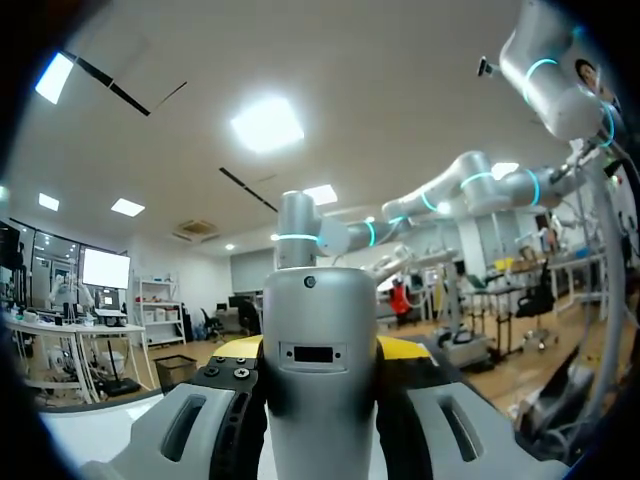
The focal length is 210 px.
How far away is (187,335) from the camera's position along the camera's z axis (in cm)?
398.9

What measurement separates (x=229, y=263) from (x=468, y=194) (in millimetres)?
6202

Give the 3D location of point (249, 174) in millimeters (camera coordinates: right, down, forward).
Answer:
(-1033, -999, 2657)

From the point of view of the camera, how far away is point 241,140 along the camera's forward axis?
2.012 m

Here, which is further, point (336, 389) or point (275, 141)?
point (275, 141)

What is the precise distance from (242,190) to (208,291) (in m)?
3.483

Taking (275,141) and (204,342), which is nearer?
(275,141)

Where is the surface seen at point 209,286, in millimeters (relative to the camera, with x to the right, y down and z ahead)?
(-3161, 1073, 5134)

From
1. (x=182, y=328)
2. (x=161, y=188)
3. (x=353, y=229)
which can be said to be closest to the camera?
(x=353, y=229)

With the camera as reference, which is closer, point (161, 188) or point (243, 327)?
point (161, 188)

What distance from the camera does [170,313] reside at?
3.695 metres

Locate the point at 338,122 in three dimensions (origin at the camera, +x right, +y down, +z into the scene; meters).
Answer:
(0.145, -1.335, 1.984)

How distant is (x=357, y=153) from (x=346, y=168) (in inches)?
13.63

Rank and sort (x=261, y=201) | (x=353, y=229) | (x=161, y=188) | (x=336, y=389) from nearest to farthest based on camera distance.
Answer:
(x=336, y=389), (x=353, y=229), (x=161, y=188), (x=261, y=201)

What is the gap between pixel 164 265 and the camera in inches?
156.89

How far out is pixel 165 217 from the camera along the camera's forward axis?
10.555 ft

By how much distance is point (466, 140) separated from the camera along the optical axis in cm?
219.6

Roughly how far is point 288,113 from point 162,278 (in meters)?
4.535

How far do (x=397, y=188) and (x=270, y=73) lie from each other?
2.908 meters

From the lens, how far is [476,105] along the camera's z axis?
1.544 metres

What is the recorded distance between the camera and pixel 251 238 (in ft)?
16.451

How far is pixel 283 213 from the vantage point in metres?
0.492

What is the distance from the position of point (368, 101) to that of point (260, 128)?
1.106 metres
